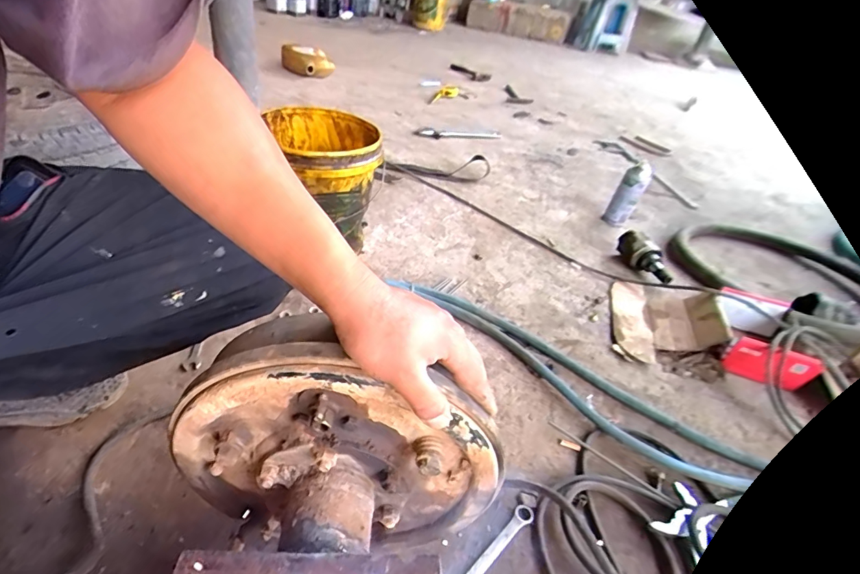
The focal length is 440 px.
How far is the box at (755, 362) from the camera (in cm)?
77.1
